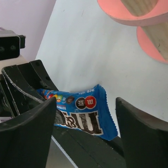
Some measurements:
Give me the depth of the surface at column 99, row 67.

~41.8 cm

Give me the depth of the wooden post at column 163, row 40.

~19.6 cm

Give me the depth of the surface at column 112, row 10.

~17.7 cm

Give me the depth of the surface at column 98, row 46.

~43.8 cm

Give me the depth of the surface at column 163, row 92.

~28.9 cm

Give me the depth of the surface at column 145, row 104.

~31.0 cm

